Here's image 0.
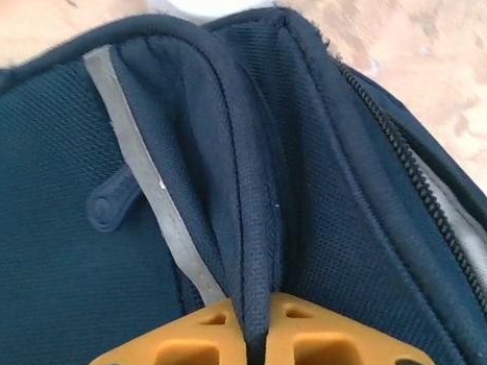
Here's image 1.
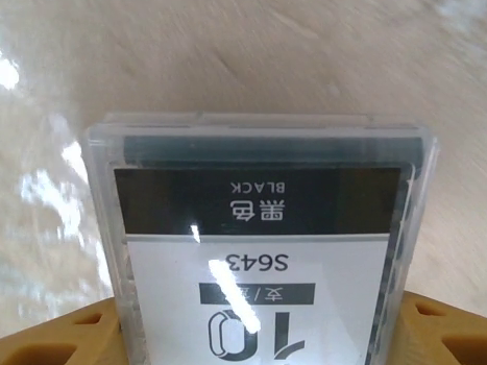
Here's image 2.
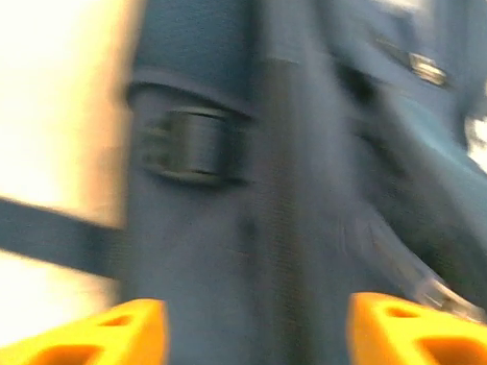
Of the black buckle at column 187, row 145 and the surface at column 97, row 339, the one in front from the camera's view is the surface at column 97, row 339.
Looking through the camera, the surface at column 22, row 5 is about 201 mm away.
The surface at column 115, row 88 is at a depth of 221 mm.
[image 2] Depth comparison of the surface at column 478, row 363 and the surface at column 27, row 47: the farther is the surface at column 27, row 47.
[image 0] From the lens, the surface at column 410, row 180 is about 93 mm away.
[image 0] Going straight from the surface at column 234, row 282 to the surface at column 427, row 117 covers 266 mm.
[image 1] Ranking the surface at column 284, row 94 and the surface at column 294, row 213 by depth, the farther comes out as the surface at column 284, row 94.
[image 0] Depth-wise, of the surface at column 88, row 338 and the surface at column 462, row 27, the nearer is the surface at column 88, row 338.
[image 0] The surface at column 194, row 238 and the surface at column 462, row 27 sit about 339 mm from each other.
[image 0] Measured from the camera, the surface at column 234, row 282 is 80 mm away.
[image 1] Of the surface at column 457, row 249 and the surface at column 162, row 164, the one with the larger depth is the surface at column 457, row 249.
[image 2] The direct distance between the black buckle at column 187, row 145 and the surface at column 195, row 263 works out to 53 mm.
